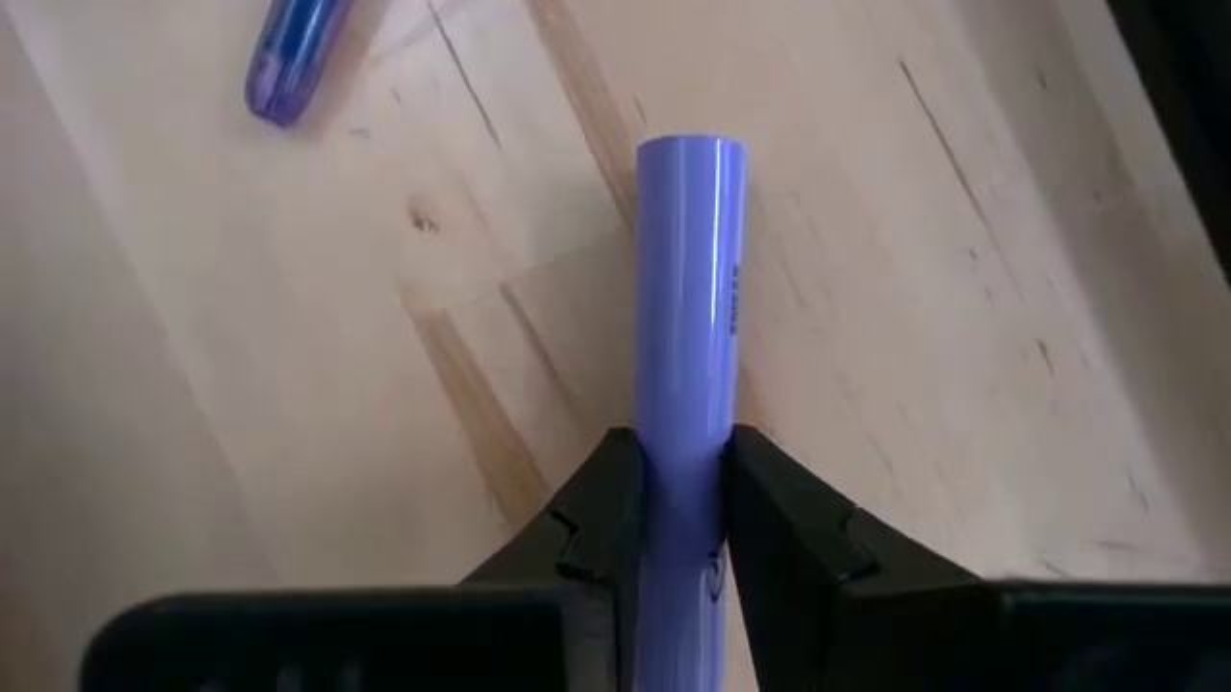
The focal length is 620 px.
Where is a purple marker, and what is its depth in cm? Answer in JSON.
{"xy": [689, 164], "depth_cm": 9.0}
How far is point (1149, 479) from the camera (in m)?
0.115
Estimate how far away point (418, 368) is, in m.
0.116
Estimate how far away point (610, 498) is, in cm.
7.7
